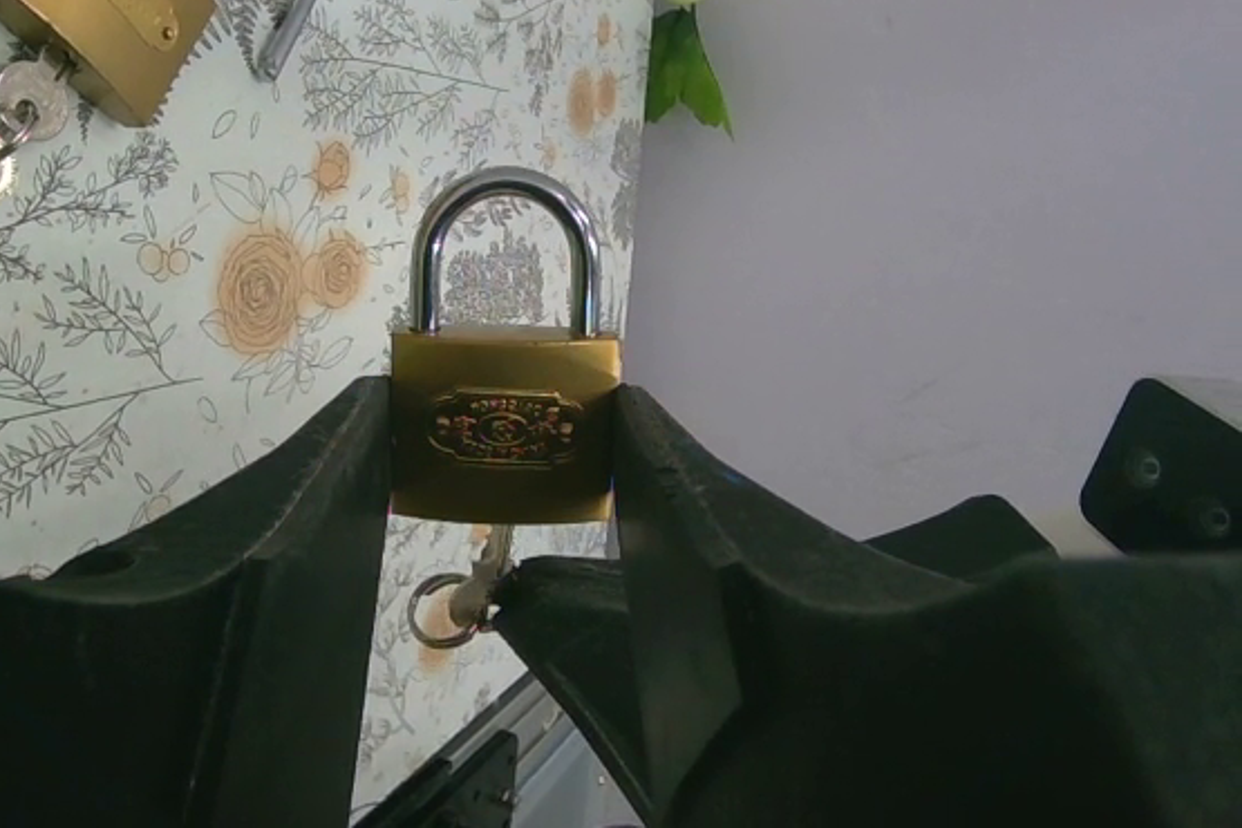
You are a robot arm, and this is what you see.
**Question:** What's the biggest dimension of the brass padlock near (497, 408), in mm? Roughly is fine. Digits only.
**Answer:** 56

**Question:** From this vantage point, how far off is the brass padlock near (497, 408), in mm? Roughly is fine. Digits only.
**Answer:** 136

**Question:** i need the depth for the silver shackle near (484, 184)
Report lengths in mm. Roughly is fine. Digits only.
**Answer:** 140

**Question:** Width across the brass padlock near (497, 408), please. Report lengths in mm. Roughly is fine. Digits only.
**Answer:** 35

